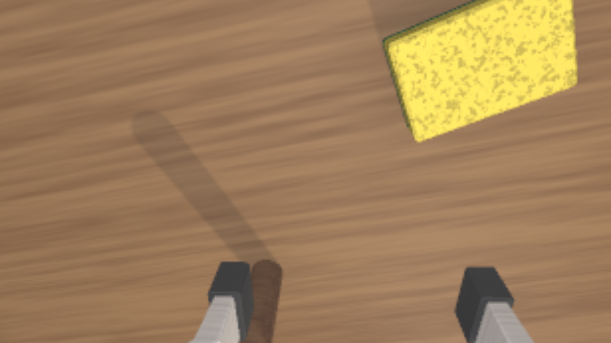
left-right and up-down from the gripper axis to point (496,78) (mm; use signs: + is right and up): 78, 50
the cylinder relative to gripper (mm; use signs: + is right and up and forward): -50, -94, 74
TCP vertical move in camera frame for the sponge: up
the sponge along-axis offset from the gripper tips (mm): 105
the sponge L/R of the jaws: right
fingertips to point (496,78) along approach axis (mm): 106
